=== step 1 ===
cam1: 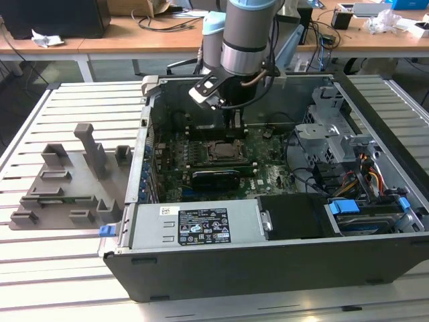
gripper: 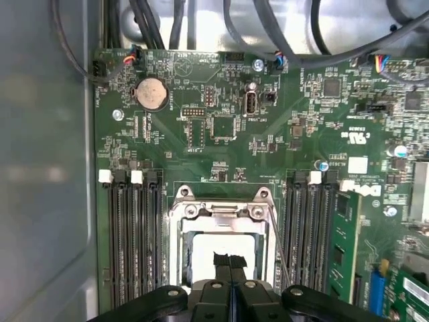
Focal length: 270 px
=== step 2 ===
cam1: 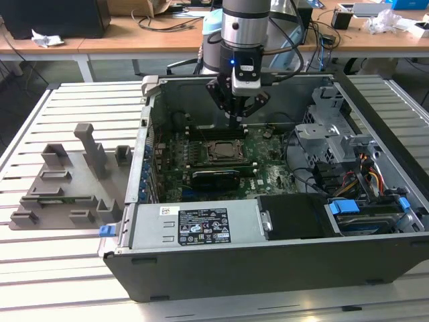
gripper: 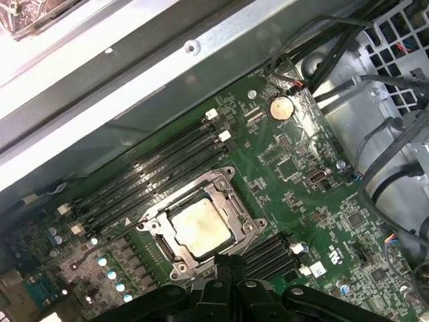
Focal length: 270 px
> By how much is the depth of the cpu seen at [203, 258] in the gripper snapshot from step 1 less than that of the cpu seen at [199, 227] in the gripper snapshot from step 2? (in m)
0.049 m.
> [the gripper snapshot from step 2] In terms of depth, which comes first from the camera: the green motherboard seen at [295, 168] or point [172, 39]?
Point [172, 39].
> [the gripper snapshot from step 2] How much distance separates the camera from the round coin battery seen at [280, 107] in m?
About 0.229 m.
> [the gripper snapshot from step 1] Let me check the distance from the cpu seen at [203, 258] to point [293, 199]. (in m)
About 0.075 m.
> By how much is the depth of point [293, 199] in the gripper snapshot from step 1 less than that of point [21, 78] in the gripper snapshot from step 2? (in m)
0.063 m.
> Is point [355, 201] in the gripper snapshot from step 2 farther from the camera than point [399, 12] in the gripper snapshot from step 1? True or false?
True.
